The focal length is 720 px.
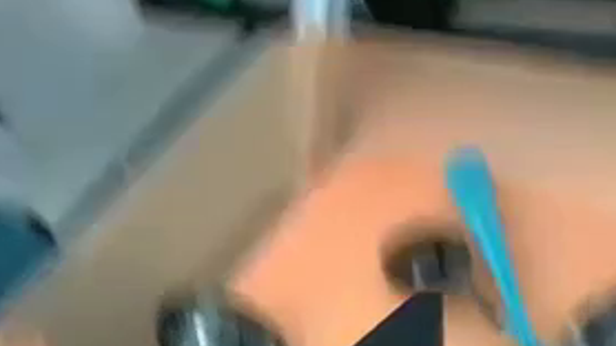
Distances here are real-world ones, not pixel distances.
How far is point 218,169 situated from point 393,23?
126mm

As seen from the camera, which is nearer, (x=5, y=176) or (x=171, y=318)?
(x=171, y=318)

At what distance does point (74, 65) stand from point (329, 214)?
2.268 metres

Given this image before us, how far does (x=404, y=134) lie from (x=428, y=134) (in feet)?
0.048

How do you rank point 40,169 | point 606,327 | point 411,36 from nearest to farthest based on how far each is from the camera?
point 606,327
point 411,36
point 40,169

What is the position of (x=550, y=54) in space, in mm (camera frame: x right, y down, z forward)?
(117, -58, 336)

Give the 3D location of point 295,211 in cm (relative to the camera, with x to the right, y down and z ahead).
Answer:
(-0.4, 1.9, 35.9)

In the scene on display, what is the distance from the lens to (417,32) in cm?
38.7

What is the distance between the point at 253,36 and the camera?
505 mm

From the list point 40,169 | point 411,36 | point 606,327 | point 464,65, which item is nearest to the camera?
point 606,327

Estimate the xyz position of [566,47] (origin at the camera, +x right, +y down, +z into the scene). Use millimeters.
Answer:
(125, -61, 335)

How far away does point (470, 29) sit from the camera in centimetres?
37.9

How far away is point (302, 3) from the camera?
1.181ft

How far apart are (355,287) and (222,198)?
0.241 ft

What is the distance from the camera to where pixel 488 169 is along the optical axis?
0.305 metres

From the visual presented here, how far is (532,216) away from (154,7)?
0.372m

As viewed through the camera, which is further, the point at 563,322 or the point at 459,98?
the point at 459,98

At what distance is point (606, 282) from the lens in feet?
0.816

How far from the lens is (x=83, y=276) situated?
0.986 ft

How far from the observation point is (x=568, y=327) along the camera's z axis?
242 mm

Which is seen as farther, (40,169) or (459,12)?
(40,169)

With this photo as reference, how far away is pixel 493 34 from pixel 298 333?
18.3cm

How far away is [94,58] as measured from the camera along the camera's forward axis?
2.442 m
